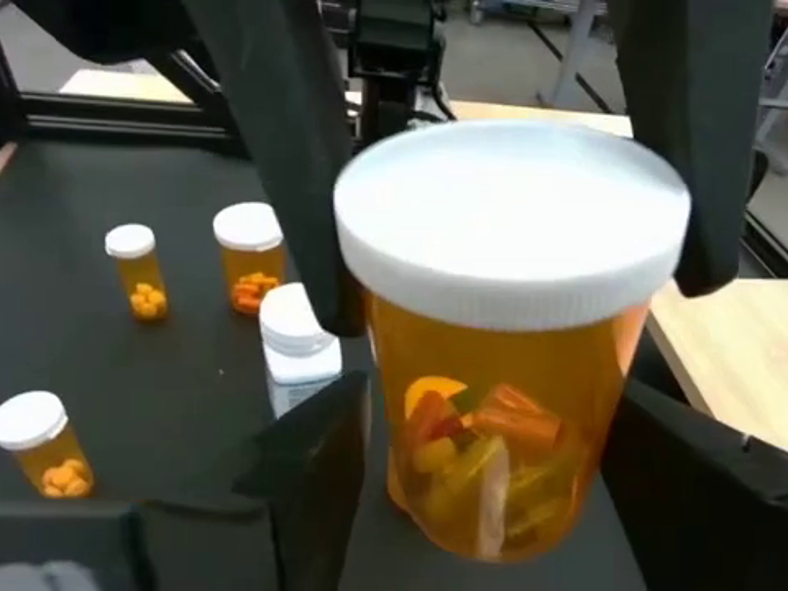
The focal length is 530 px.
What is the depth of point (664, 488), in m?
0.078
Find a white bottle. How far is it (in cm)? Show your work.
Position in the image: (301, 347)
Edge pixels: (265, 352), (338, 342)
Apparent size = √((338 - 265)² + (352 - 342)²) = 74 px
Physical size ≈ 3.7 cm
Distance from the camera = focal length · physical size / apparent size = 530 · 3.7 / 74 = 26.5 cm
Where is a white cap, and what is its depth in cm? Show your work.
Position in the image: (513, 219)
Edge pixels: (337, 225), (685, 225)
Apparent size = 685 - 337 = 348 px
Physical size ≈ 4.0 cm
Distance from the camera = focal length · physical size / apparent size = 530 · 4.0 / 348 = 6.1 cm
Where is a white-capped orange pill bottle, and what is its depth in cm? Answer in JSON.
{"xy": [32, 429], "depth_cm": 22.5}
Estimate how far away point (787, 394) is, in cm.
32.1
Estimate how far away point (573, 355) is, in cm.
6.3
